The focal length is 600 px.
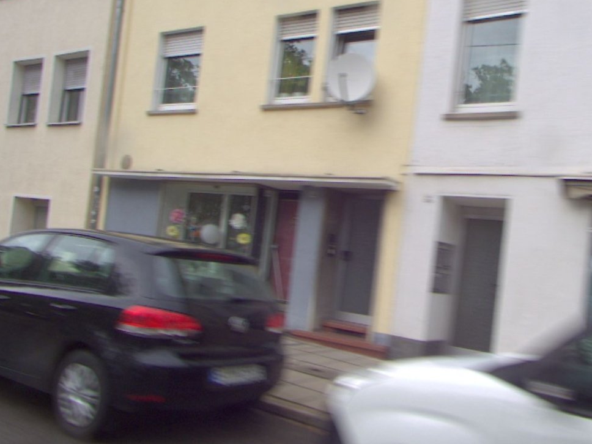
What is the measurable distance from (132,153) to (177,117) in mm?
1340

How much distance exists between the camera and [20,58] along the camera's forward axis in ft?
51.3

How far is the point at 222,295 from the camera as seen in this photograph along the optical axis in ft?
17.4

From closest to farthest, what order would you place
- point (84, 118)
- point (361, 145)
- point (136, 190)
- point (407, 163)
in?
point (407, 163), point (361, 145), point (136, 190), point (84, 118)

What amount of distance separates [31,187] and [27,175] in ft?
1.01

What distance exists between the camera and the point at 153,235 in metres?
12.1

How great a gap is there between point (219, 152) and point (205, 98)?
3.61 ft

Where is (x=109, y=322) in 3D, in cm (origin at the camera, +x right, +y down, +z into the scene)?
(-132, 71, 463)

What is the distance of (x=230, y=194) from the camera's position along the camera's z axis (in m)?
11.6

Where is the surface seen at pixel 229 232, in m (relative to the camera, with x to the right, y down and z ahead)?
(-1.19, 0.21, 11.69)

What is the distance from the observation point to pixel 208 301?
4816 millimetres

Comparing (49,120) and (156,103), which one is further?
(49,120)

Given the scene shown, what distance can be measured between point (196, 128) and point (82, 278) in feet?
22.9

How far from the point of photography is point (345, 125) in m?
9.47

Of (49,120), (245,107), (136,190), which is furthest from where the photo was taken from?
(49,120)

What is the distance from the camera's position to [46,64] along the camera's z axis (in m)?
14.9

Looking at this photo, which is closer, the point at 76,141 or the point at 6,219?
the point at 76,141

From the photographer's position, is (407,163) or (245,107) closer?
(407,163)

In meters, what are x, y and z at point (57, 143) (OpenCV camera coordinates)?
(-5.02, -1.59, 14.29)

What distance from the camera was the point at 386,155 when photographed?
8919 mm

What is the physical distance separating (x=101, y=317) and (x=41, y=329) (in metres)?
0.72

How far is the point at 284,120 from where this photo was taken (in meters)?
10.3

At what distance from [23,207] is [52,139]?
1.91 meters
